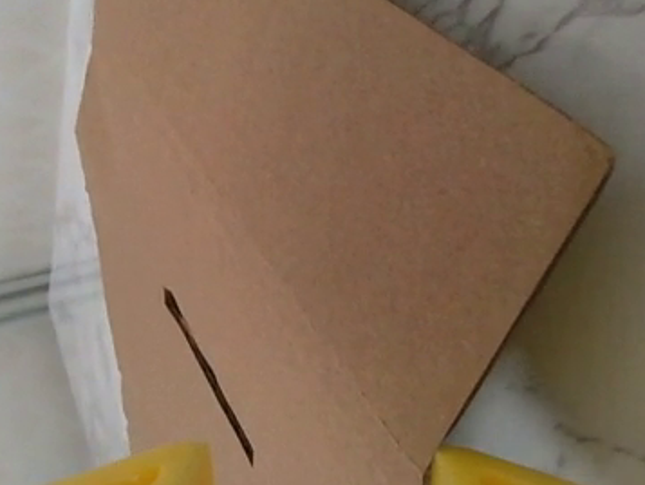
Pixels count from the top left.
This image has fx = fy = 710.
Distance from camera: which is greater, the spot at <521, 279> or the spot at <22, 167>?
the spot at <22, 167>
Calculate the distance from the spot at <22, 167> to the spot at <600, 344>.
18.1 inches
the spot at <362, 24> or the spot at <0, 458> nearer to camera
the spot at <362, 24>
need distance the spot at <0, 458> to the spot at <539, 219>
25.3 inches
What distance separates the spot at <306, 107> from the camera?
4.8 inches
